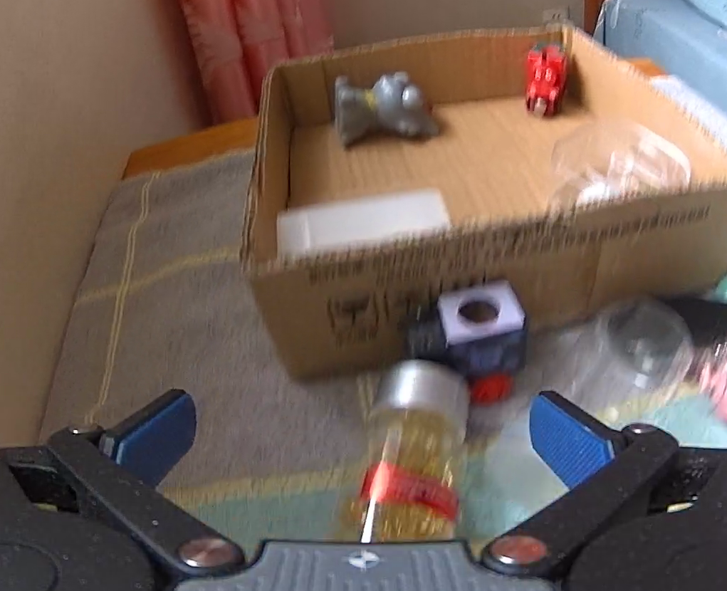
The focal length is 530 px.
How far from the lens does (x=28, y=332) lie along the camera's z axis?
27.3cm

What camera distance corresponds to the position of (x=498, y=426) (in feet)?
0.760

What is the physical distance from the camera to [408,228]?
24.8 cm

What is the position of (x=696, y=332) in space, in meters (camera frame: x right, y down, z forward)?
(0.158, 0.019, 0.217)

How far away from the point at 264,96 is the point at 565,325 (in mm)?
242

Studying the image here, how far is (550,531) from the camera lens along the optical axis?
0.063 metres

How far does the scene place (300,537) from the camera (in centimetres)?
21.2

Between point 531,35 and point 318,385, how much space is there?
0.330m

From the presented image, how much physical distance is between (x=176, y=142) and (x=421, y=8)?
40.92 inches

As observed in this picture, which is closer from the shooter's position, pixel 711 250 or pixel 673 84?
pixel 711 250

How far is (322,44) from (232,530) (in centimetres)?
99.4

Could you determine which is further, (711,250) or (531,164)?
(531,164)

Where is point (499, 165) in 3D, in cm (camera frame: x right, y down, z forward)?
(9.3, -8.8, 34.8)

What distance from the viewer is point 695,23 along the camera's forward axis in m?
0.864

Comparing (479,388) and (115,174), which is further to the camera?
(115,174)

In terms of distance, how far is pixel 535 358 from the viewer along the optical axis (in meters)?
0.253

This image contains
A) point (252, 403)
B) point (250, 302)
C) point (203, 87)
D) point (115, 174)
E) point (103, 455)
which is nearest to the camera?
point (103, 455)

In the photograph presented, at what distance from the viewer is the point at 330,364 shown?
9.96 inches

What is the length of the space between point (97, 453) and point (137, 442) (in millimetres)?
20

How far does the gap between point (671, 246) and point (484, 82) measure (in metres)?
0.247

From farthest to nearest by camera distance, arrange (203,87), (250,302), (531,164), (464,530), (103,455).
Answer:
1. (203,87)
2. (531,164)
3. (250,302)
4. (464,530)
5. (103,455)

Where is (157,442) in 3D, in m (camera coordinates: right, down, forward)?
(-0.048, 0.035, 0.115)

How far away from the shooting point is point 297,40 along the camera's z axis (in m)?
0.729
